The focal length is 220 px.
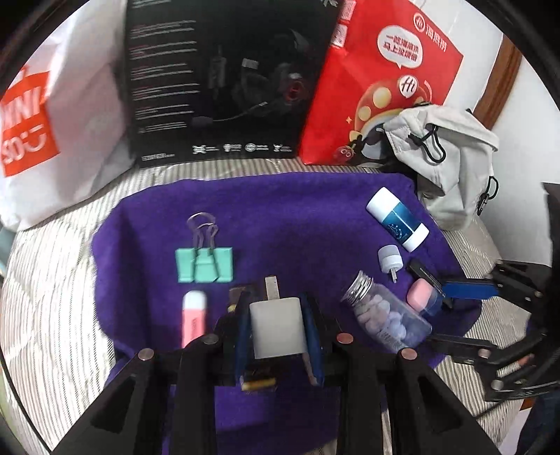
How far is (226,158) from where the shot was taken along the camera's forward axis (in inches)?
9.83

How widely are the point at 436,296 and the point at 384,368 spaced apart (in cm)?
16.0

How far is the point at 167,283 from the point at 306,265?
0.381 feet

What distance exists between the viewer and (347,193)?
22.4 centimetres

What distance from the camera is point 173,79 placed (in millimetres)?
146

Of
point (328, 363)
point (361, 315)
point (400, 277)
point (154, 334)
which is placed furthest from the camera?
point (400, 277)

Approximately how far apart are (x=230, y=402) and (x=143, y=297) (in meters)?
0.096

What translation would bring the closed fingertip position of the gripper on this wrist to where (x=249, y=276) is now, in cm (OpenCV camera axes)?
(-2.1, -0.8, 3.7)

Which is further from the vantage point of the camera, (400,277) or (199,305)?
(400,277)

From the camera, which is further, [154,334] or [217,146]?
[217,146]

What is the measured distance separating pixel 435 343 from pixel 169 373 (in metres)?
0.167

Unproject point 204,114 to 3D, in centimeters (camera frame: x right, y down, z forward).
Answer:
(-7.7, -13.8, 19.1)

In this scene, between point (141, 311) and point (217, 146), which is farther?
point (217, 146)

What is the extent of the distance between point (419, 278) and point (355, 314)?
92 mm

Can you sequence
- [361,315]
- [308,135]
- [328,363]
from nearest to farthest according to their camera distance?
[328,363]
[361,315]
[308,135]

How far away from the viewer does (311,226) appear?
0.682 ft

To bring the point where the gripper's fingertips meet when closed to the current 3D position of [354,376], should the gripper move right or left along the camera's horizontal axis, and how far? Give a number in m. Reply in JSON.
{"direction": "right", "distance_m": 0.026}

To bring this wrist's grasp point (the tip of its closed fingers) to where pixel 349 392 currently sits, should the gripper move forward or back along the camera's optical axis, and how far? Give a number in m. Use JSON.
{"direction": "back", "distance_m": 0.078}

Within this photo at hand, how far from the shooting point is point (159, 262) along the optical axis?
0.154 metres

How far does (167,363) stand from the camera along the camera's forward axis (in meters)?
0.065

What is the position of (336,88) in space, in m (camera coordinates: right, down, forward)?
(0.066, -0.172, 0.187)

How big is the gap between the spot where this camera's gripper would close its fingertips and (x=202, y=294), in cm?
5.3

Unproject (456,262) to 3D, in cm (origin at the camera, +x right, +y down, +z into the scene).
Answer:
(21.0, 2.3, 18.5)

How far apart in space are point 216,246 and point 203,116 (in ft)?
0.471

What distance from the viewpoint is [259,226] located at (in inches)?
7.68

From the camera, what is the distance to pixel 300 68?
170mm

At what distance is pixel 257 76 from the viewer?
0.170m
